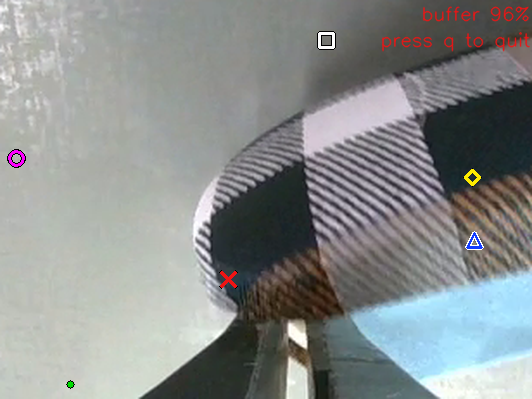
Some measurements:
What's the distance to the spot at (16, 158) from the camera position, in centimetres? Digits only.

16.6

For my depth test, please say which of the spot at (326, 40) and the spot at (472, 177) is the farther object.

spot at (326, 40)

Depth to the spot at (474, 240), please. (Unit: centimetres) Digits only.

8.9

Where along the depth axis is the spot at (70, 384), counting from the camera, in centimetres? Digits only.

20.7

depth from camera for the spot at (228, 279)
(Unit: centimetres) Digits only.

10.2

